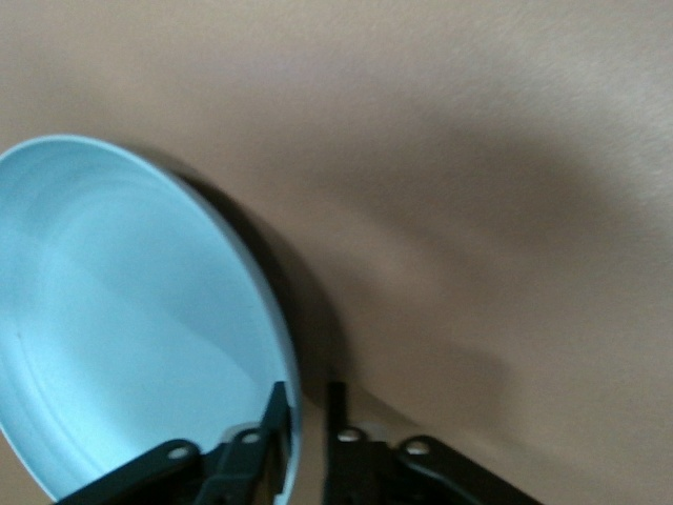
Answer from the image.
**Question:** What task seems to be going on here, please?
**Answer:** The gripper seems to be grasping or releasing a dish by its rim.

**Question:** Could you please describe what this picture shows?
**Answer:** A black two-fingered gripper is at the rim of a round, light blue dish, with a plain tan surface and soft shadows around it.

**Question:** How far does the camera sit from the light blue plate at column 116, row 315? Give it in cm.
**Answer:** 20.1 cm

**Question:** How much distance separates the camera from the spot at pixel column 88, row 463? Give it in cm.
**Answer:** 22.5 cm

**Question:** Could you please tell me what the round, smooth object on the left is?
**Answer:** A plate or shallow bowl.

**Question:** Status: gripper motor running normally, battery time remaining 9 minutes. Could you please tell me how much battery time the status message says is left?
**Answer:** 9 minutes

